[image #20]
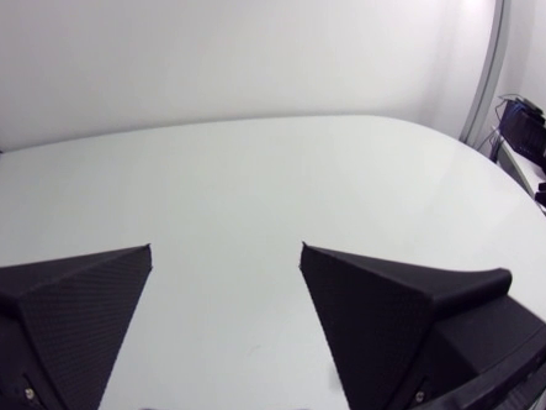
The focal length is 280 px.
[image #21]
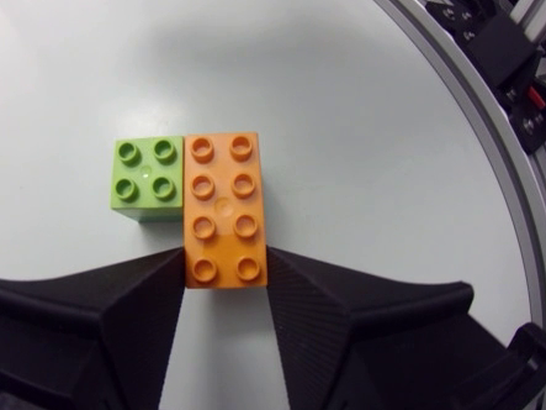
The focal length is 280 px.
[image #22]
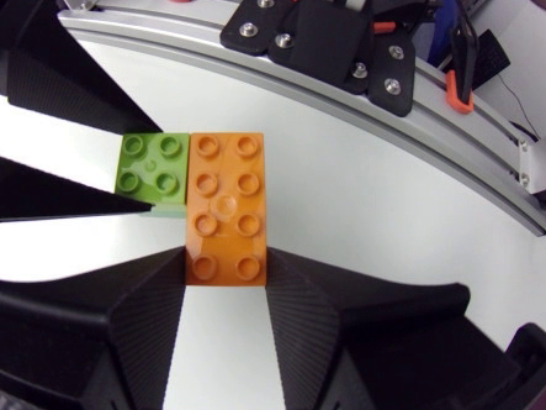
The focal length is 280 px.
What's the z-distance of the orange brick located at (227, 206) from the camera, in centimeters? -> approx. 11.1 centimeters
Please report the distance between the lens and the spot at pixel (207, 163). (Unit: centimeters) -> approx. 11.4 centimeters
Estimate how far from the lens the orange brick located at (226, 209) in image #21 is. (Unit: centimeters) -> approx. 10.9 centimeters
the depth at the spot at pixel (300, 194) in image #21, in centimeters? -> approx. 15.5 centimeters
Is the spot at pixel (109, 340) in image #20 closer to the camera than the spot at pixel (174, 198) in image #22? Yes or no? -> yes
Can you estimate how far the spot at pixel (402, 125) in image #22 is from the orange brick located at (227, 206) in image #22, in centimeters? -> approx. 16.3 centimeters
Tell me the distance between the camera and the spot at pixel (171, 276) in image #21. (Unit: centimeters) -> approx. 8.3 centimeters
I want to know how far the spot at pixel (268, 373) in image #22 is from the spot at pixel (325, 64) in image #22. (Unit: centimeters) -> approx. 22.8 centimeters
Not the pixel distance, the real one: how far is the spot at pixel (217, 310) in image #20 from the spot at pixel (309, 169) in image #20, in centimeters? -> approx. 35.3 centimeters
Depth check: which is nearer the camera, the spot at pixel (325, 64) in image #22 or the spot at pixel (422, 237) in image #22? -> the spot at pixel (325, 64) in image #22
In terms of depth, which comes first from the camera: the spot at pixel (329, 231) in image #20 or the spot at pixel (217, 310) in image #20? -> the spot at pixel (217, 310) in image #20
